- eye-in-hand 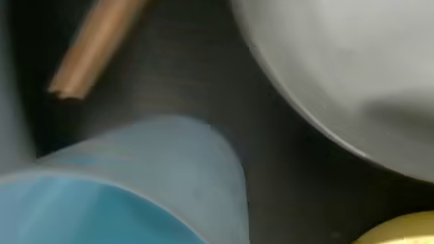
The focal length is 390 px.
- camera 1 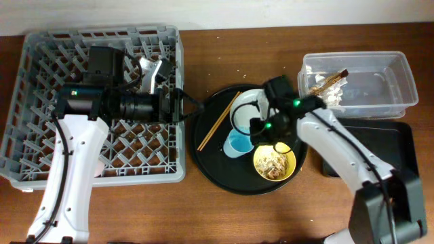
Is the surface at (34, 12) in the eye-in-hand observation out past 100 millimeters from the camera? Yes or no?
Yes.
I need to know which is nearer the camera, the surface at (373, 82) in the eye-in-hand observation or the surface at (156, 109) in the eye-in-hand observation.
The surface at (373, 82) in the eye-in-hand observation.
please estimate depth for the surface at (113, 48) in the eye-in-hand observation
About 219 millimeters.
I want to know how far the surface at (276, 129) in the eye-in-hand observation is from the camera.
About 188 millimeters.
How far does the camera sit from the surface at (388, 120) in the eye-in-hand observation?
About 158 millimeters.
